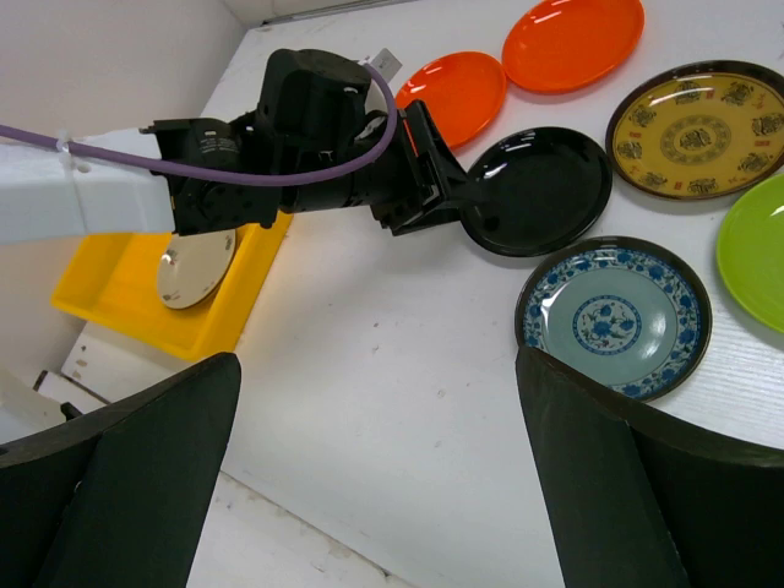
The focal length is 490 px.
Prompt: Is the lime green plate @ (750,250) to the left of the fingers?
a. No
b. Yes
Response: a

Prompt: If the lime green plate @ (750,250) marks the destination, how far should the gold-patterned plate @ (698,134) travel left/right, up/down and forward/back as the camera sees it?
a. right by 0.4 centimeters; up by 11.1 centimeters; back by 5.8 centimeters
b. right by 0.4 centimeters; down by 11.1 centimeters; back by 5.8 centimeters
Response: b

